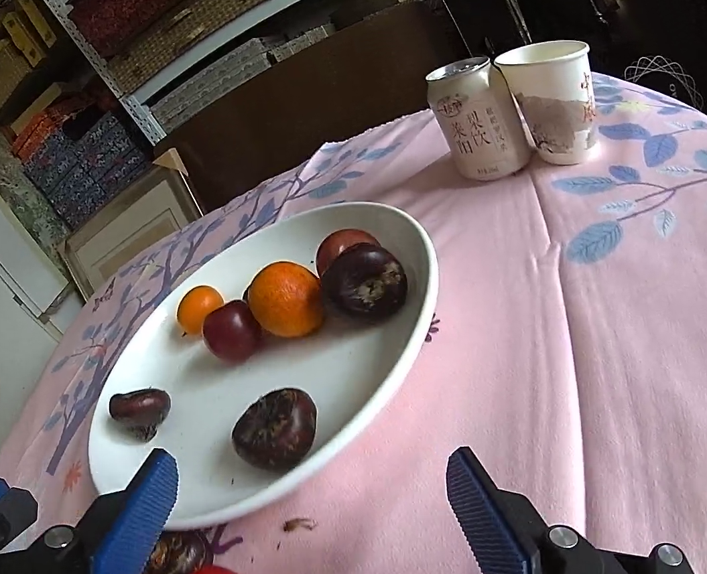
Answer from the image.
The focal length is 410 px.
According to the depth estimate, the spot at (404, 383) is 7.7 inches from the camera.
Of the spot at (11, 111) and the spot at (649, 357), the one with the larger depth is the spot at (11, 111).
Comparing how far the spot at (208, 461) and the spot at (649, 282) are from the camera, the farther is the spot at (208, 461).
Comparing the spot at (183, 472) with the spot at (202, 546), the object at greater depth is the spot at (183, 472).
